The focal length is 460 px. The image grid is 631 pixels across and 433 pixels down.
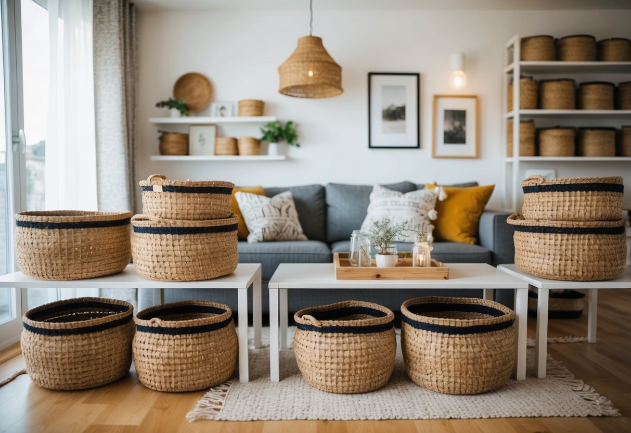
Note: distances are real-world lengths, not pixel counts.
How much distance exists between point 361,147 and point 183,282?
7.38 ft

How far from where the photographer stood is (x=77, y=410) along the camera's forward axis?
163 cm

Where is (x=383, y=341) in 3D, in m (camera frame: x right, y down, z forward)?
(0.25, 0.47, 1.73)

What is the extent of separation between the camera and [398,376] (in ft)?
6.33

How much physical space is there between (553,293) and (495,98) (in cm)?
165

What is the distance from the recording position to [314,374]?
1.74m

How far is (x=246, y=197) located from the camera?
3113 millimetres

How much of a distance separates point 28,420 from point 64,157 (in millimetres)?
1555

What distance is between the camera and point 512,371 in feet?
6.41

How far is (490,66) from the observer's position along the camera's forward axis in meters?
3.73

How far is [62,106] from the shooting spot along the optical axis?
2.64m

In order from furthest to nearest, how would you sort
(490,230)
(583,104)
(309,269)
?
1. (583,104)
2. (490,230)
3. (309,269)

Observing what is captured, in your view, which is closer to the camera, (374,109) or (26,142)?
(26,142)

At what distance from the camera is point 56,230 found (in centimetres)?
177

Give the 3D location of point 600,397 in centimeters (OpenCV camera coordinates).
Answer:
(105, 67, 171)

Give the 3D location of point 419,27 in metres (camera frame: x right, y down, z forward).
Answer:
(0.82, -1.50, 3.69)

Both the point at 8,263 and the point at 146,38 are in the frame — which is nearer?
the point at 8,263

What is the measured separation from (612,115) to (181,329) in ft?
12.0

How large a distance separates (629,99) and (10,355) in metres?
4.32

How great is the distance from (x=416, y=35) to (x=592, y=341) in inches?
99.9

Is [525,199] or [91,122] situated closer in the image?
[525,199]

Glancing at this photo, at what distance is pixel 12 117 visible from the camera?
2.38 meters

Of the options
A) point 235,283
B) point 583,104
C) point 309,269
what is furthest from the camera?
point 583,104
